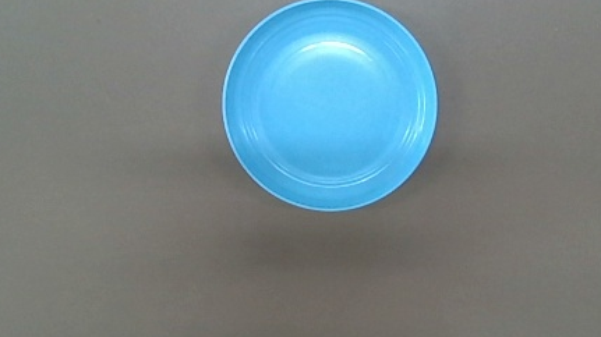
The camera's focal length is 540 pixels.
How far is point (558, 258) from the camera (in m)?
0.554
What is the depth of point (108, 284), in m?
0.570
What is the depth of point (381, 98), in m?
0.514
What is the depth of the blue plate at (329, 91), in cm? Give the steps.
Physical span ≈ 19.7 cm
Edges: (223, 104), (437, 104)
Span in pixels = 437 - 223 = 214 px
Distance from the camera = focal length × physical span / span in pixels = 540 × 19.7 / 214 = 49.7 cm
